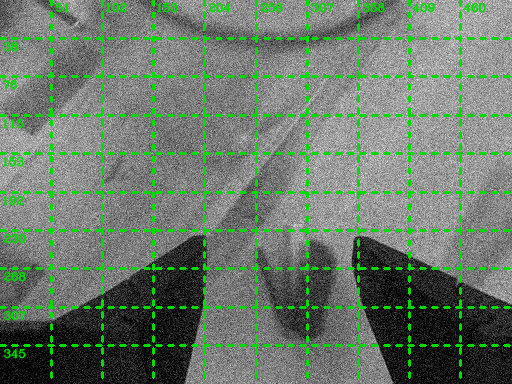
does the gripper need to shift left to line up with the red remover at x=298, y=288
no
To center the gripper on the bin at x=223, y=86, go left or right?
left
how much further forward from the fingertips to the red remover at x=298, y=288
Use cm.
~3.7 cm
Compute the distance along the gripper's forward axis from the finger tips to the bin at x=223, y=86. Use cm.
~9.3 cm
